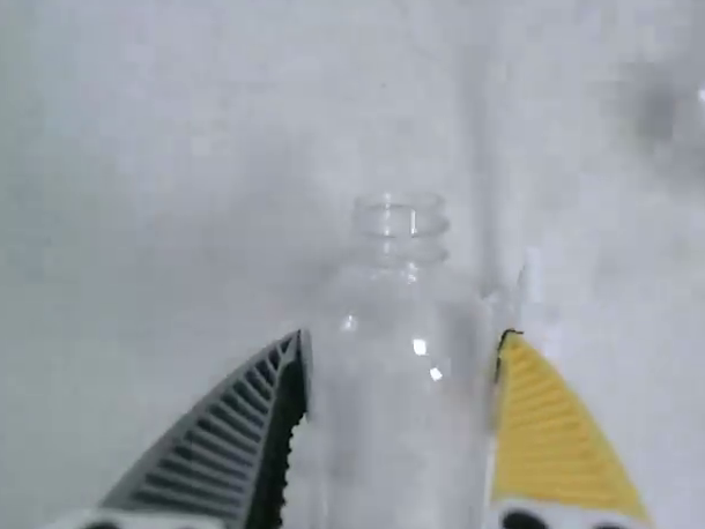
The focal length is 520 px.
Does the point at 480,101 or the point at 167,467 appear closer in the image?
the point at 167,467

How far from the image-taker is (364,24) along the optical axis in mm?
140

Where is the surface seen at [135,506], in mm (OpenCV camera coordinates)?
(-31, 35, 76)

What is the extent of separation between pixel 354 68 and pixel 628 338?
4.47 inches

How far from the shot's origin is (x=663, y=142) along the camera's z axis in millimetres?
141

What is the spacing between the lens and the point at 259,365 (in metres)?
0.110

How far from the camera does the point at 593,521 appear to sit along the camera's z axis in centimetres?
7.4

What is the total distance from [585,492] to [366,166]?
9.9 centimetres

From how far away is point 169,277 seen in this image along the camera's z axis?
16.5 cm

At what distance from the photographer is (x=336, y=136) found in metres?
0.148

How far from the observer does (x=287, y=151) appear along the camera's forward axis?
15.1 cm

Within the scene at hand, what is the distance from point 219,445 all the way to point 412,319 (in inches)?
2.93

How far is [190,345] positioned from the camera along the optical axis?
170mm

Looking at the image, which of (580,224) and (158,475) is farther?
(580,224)

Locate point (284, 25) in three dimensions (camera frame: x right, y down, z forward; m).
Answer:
(-0.018, -0.064, 0.142)

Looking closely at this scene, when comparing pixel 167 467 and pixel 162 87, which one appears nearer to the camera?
pixel 167 467

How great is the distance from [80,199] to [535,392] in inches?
5.48

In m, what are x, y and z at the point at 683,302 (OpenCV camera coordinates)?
(0.098, 0.011, 0.153)

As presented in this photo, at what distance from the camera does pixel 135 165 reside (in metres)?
0.156

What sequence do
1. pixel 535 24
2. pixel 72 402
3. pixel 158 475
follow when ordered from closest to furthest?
1. pixel 158 475
2. pixel 535 24
3. pixel 72 402

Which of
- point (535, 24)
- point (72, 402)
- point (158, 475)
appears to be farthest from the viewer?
point (72, 402)

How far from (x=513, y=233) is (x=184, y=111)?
3.98 inches

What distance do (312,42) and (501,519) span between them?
0.122 m
